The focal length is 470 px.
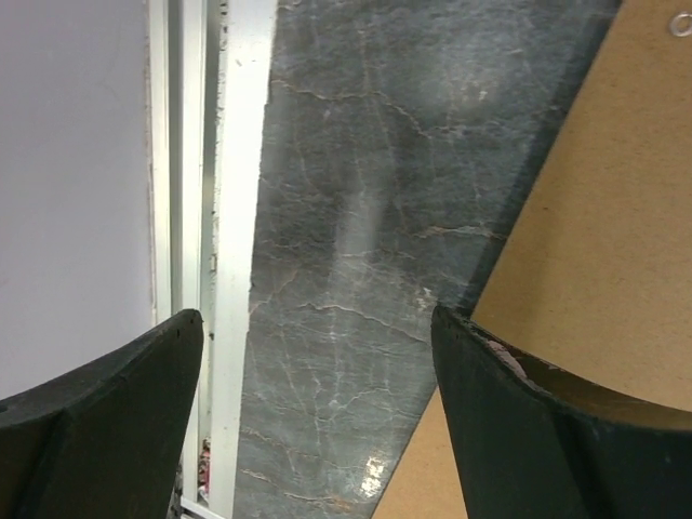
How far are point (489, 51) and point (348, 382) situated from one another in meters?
0.120

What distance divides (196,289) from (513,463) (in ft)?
0.542

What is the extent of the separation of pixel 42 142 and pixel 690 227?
0.685 feet

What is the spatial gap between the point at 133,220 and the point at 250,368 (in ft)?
0.340

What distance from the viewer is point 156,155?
222 mm

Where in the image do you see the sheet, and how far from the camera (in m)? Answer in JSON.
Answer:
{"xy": [656, 216], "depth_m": 0.121}

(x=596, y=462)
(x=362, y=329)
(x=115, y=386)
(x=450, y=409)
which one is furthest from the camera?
(x=362, y=329)

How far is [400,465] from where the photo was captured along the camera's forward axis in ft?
0.596

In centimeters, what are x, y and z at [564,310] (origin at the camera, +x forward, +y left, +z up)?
(13.8, -6.3, -1.5)

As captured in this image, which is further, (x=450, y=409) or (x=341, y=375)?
(x=341, y=375)

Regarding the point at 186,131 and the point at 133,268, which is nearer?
the point at 186,131

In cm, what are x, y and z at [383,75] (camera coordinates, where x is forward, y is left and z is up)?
(12.9, -1.0, 5.1)

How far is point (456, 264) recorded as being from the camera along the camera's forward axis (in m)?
0.144

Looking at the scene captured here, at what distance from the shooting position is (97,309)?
0.227m

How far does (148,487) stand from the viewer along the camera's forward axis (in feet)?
0.323

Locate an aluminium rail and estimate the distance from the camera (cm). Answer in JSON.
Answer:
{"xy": [229, 216], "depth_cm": 17.8}

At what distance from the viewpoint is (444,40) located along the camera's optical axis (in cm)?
12.1

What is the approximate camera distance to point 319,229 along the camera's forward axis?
0.509 ft

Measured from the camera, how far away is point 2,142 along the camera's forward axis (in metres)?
0.154
